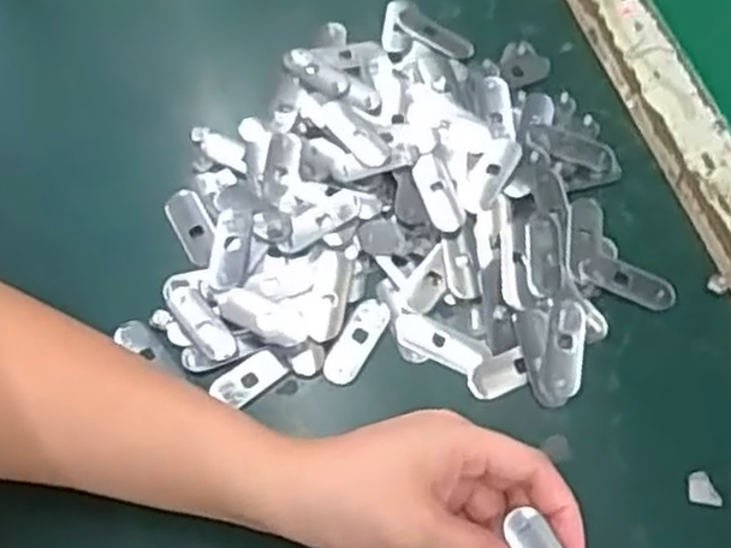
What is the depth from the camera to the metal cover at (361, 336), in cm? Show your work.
Opposite edges: (381, 302), (331, 383)
Physical size parallel to the image plane ~ 4.9 cm
Size in the image = sqrt((381 - 331)**2 + (383 - 302)**2) = 95 px
Focal length ~ 860 px
Depth = focal length * physical size / size in the image = 860 * 4.9 / 95 = 44.4 cm
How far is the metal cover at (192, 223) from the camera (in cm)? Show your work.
Opposite edges: (171, 195), (208, 265)
Physical size parallel to the image plane ~ 4.3 cm
Size in the image = sqrt((208 - 171)**2 + (265 - 195)**2) = 79 px
Depth = focal length * physical size / size in the image = 860 * 4.3 / 79 = 46.8 cm
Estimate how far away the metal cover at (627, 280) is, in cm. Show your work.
Opposite edges: (581, 263), (675, 301)
Physical size parallel to the image plane ~ 5.4 cm
Size in the image = sqrt((675 - 581)**2 + (301 - 263)**2) = 101 px
Depth = focal length * physical size / size in the image = 860 * 5.4 / 101 = 46.0 cm
